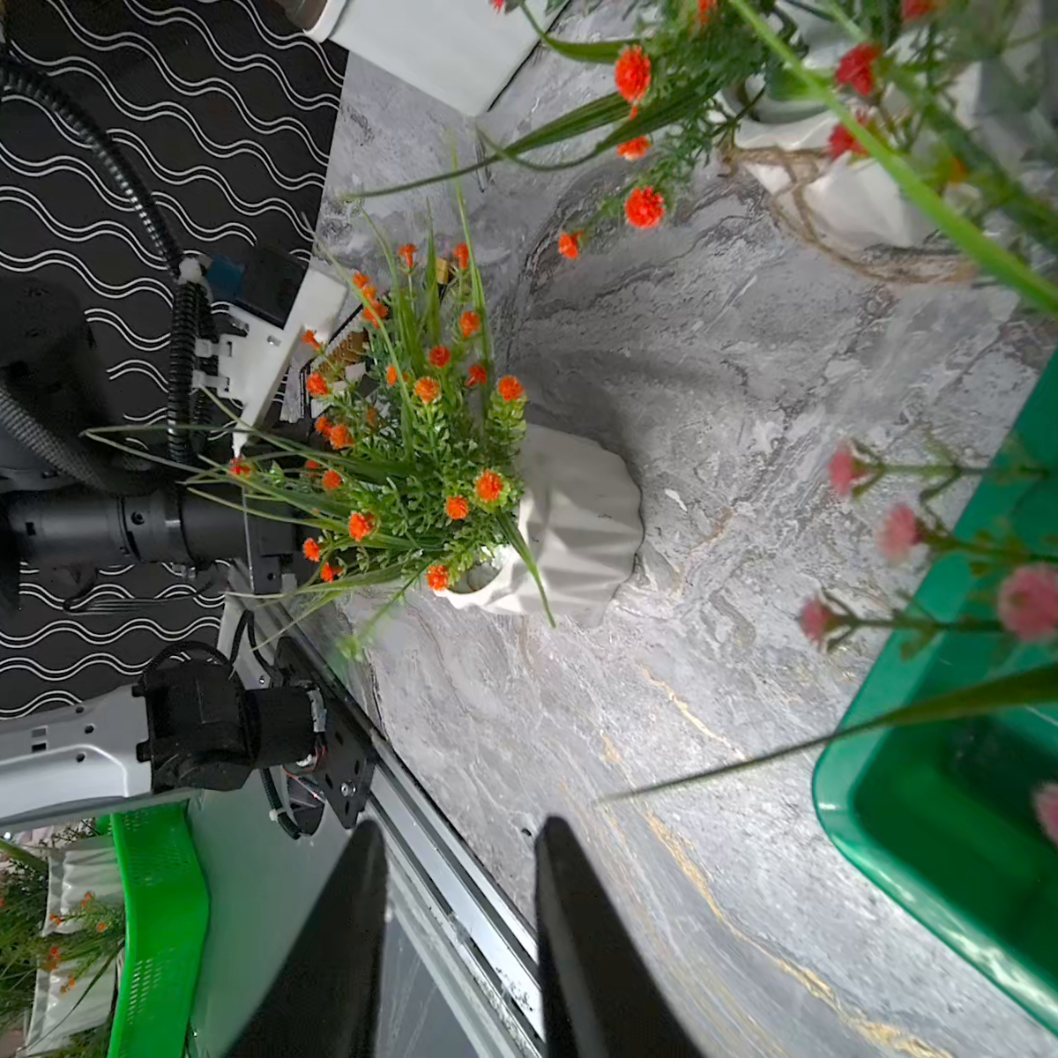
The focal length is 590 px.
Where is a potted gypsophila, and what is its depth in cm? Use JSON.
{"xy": [474, 504], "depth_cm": 21.3}
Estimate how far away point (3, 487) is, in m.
0.251
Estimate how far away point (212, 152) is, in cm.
61.2
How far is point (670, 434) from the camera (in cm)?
29.1
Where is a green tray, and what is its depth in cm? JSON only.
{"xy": [163, 879], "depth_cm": 69.6}
